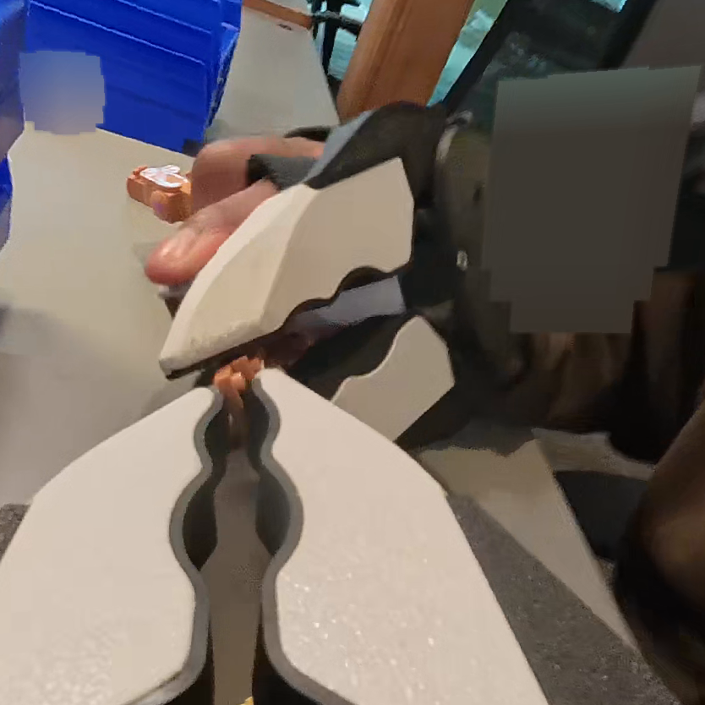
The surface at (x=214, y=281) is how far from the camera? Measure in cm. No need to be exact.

15 cm

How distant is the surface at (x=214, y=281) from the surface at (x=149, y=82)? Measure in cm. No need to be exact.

63 cm

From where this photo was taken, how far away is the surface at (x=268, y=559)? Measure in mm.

246 mm

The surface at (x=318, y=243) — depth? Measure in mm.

164 mm

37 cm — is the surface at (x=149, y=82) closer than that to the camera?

no

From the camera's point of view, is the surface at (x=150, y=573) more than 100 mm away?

no

